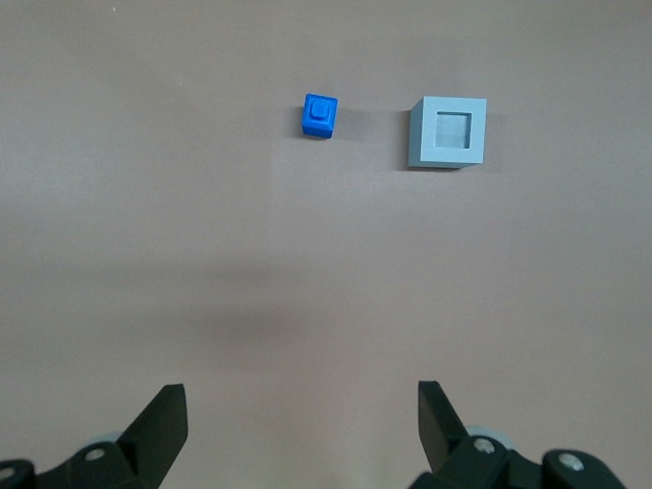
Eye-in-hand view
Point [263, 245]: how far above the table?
It's 0 mm up.
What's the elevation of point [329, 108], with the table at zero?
It's 65 mm up.
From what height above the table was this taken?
It's 636 mm up.
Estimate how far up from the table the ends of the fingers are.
The drop is 487 mm.
